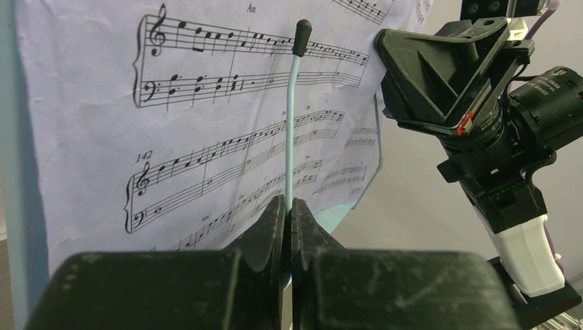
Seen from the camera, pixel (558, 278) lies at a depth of 40.5 centimeters.
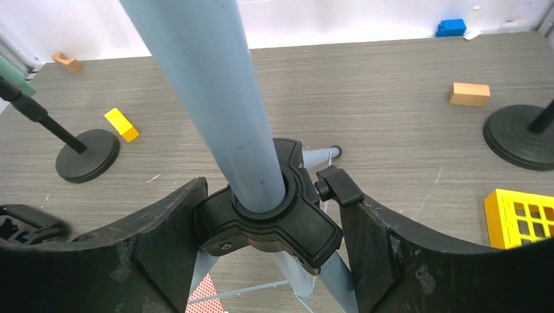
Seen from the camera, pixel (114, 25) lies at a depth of 62.4 centimeters.
